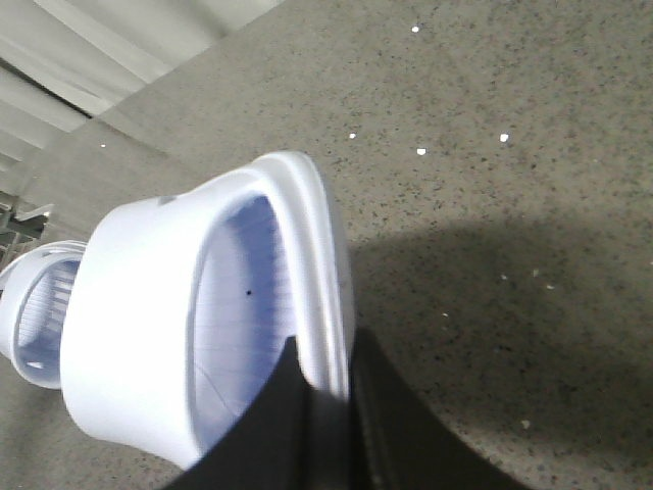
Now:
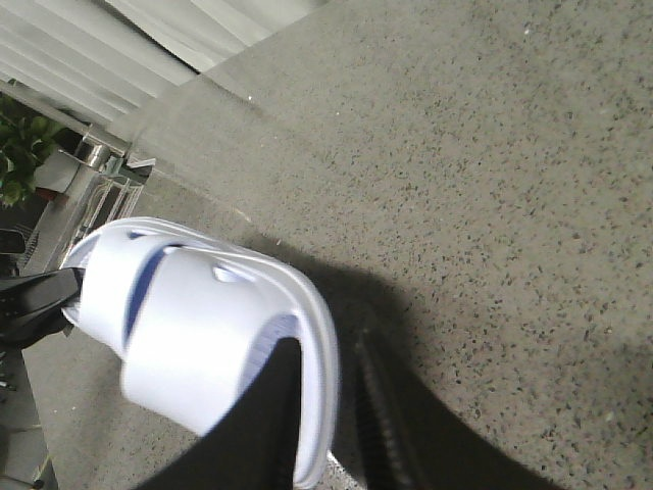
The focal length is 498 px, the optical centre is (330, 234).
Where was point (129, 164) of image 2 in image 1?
[17, 218]
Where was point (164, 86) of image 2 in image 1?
[53, 135]
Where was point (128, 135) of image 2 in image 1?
[13, 188]
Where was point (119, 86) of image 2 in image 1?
[0, 140]
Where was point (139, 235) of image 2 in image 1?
moved
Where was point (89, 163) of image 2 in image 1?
out of view
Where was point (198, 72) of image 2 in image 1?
[91, 117]
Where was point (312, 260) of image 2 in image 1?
hidden
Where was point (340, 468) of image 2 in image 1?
hidden
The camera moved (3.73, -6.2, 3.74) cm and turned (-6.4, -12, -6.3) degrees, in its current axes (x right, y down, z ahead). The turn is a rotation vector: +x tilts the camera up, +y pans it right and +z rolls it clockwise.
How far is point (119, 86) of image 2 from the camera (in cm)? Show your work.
Match in image 1: (0, 140)
Lens distortion: small
Corrected for the turn = (0, 140) rotated by (6.4, 12, 6.3) degrees = (140, 66)
Parallax in x = 140 − 119 = 21 px
Pixels from centre = 140 − 330 = -190 px
Depth = (focal length × move right − pixels from centre × move ahead) ÷ parallax = (498 × 3.73 − (-190) × 3.74) ÷ 21 = (1857.54 − (-710.6)) ÷ 21 = 2568.14 ÷ 21 = 122.3 cm
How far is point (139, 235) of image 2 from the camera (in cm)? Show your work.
Match in image 1: it moved, so can't triangulate
Depth ≈ 35.1 cm
